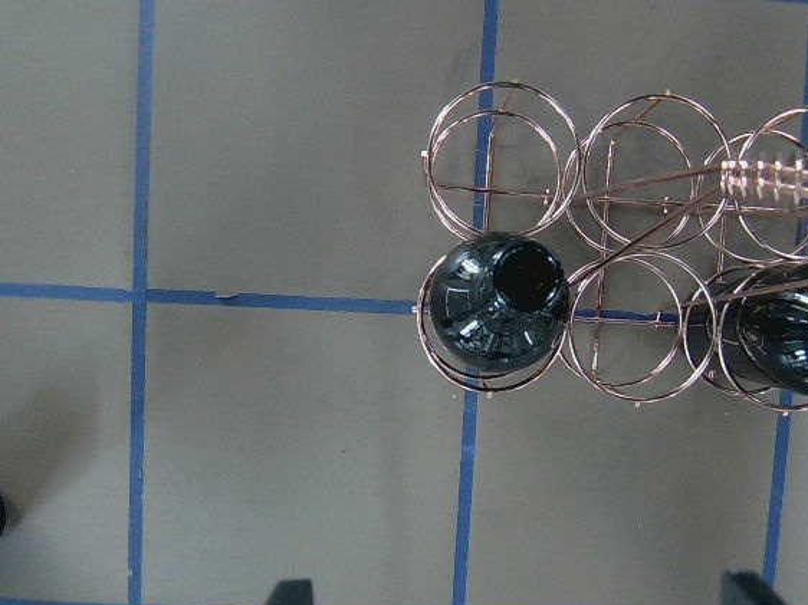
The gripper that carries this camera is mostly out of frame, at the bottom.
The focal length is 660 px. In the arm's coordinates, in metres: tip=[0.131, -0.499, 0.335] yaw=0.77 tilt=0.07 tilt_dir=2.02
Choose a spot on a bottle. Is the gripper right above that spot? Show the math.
Bottle: at (499, 288)
Going straight down, the gripper lands at: (471, 410)
Gap right in the image: about 0.003 m
Gap up in the image: about 0.076 m
Image right, in the arm's axes = (cos(yaw), sin(yaw)) = (cos(0.77), sin(0.77)) = (0.718, 0.696)
Image up, in the arm's axes = (-sin(yaw), cos(yaw)) = (-0.696, 0.718)
Move = gap right * image right + gap up * image up = 0.003 * (0.718, 0.696) + 0.076 * (-0.696, 0.718) = (-0.051, 0.057) m
New position = tip + move = (0.131, -0.499) + (-0.051, 0.057) = (0.080, -0.442) m
Length of the move = sqrt((-0.051)^2 + 0.057^2) = 0.076 m
Lined up (within 0.02 m)? 0.076 >= 0.02, so no
